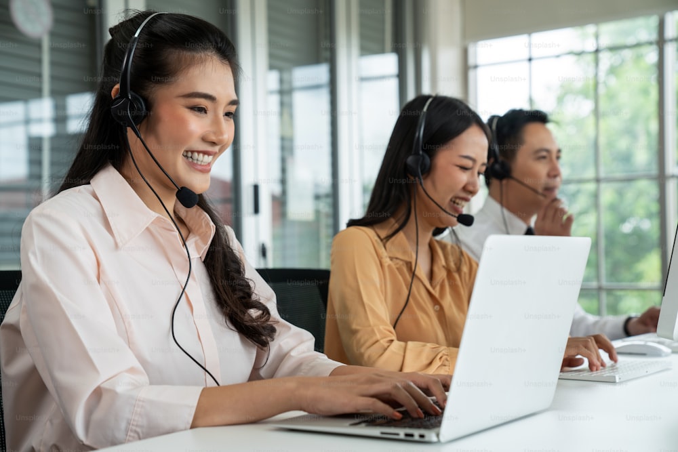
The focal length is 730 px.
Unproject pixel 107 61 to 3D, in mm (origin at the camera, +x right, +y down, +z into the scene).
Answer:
(-464, -330, 1461)

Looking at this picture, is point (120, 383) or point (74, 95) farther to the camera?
point (74, 95)

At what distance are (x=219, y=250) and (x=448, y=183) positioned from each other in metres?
0.83

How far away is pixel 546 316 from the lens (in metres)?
1.01

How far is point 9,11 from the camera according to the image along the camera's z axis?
240 cm

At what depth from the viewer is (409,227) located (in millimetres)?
2041

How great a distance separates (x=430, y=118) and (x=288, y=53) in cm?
186

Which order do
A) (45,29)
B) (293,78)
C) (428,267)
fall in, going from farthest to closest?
(293,78) → (45,29) → (428,267)

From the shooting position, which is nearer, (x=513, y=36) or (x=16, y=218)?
(x=16, y=218)

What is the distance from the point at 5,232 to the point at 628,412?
2.00m

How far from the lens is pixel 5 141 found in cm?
239

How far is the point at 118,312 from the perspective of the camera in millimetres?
1203

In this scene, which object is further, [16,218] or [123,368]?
[16,218]

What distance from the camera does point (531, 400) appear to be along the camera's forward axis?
104cm

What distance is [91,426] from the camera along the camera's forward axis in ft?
3.32

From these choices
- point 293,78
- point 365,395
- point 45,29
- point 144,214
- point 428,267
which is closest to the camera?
point 365,395

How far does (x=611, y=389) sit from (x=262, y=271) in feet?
3.24

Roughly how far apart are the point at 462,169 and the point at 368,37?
2.45 m

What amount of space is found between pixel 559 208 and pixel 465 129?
2.61 ft

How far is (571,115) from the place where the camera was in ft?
19.2

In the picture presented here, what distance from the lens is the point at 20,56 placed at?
7.98 ft

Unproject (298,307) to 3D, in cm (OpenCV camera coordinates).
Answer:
(-10, 21, 187)

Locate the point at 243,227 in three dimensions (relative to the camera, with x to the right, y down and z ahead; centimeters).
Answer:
(-44, 1, 341)
